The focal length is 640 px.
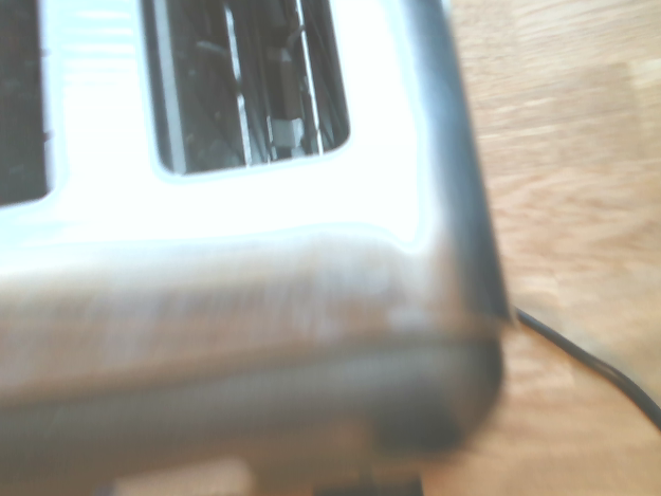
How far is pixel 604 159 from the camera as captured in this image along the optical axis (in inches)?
11.43

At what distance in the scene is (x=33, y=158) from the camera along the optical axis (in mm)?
193

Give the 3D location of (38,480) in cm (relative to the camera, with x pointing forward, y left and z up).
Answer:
(12.2, 5.5, -4.4)

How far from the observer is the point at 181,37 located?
151mm

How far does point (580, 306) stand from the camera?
0.278m

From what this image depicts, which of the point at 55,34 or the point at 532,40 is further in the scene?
the point at 532,40

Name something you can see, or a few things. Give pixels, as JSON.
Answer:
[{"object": "cord", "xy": [597, 364]}]

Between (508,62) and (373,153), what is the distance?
21.1 cm

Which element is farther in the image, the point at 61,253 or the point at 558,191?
the point at 558,191

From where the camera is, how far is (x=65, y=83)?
0.124m

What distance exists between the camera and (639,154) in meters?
0.289

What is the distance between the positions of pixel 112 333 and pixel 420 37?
0.266 feet

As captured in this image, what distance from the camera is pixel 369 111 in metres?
0.121

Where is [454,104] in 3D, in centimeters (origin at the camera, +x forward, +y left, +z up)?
(12.7, -2.4, 2.8)

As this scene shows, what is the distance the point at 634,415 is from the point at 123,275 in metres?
0.231

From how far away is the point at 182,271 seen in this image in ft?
0.379

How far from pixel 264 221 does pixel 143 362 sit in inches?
1.30
